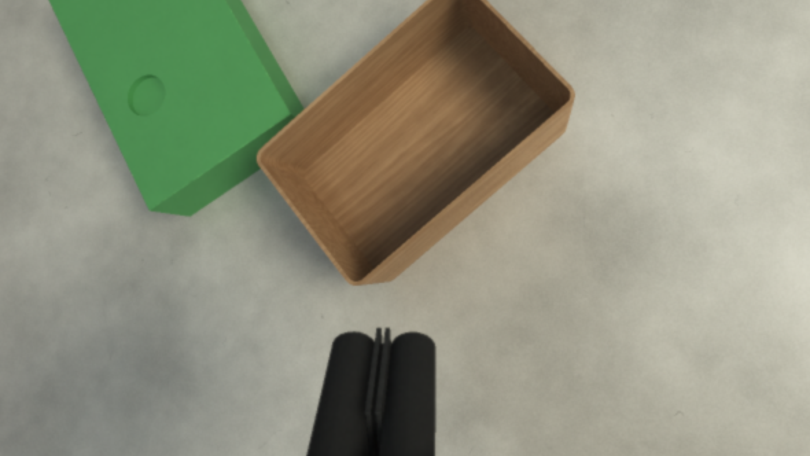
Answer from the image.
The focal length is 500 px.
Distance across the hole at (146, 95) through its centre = 0.021 m
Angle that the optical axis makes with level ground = 75°
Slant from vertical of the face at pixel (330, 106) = 0°
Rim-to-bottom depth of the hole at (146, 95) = 0.003 m
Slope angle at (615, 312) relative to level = 0°
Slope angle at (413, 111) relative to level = 0°
